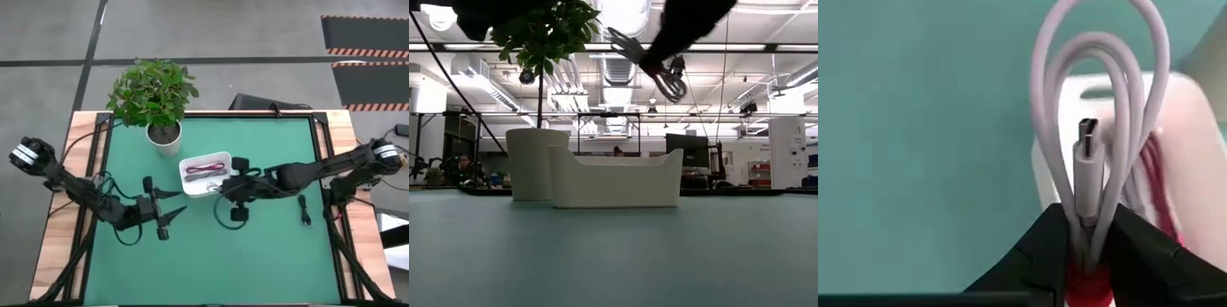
How do the USB-C plug at (x=1086, y=148) and the spot at (x=975, y=125) compare, which is closer to the camera?
USB-C plug at (x=1086, y=148)

What distance is the spot at (x=827, y=97) from the camera at? Answer in cm.
29

How far is the spot at (x=1049, y=207) from me, looking through this camera? Answer in cm.
10

distance from camera to the spot at (x=916, y=56)? Answer in cm.
32

Please compute the straight-line distance between the spot at (x=916, y=56) and the USB-C plug at (x=1086, y=148). Answer in cm.
27

